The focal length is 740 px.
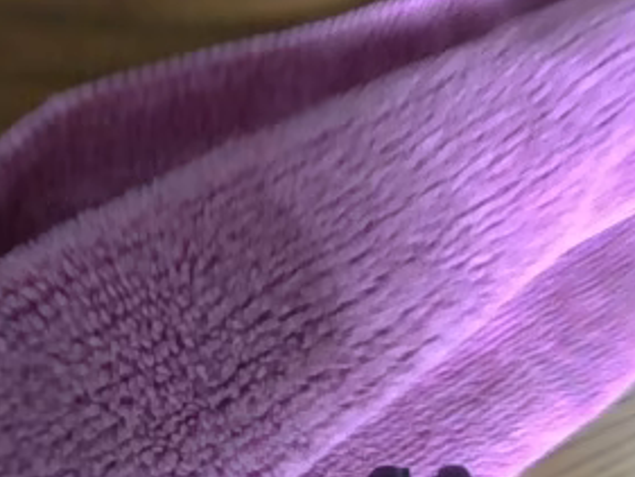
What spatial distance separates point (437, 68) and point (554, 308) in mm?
72

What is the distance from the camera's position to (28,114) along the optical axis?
0.14m

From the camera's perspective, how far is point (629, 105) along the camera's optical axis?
168 millimetres

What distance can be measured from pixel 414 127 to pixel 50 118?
0.221 ft

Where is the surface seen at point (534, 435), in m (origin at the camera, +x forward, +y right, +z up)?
(0.172, 0.053, -0.048)

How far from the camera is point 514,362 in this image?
0.17 meters

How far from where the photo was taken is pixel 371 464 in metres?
0.16

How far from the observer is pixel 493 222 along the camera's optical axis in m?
0.14

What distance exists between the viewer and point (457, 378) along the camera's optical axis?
0.17 meters

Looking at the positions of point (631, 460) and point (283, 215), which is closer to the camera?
point (283, 215)

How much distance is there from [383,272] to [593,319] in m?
0.08

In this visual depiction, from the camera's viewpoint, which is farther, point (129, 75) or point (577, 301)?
point (577, 301)

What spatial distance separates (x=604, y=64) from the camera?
163mm

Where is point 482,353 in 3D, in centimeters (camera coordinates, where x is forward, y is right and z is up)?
(17.0, 3.9, -2.7)

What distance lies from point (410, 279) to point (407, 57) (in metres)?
0.07

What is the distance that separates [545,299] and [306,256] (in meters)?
0.08

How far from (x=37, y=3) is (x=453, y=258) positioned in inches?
3.66

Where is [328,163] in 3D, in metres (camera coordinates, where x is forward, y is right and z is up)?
(0.133, 0.003, 0.013)

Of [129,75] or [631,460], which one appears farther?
[631,460]

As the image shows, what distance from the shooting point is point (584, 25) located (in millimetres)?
165

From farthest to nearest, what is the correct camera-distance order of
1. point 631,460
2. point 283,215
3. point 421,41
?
point 631,460, point 421,41, point 283,215

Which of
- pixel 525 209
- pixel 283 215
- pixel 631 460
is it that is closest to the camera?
pixel 283 215

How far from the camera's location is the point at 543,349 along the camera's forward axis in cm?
17.7
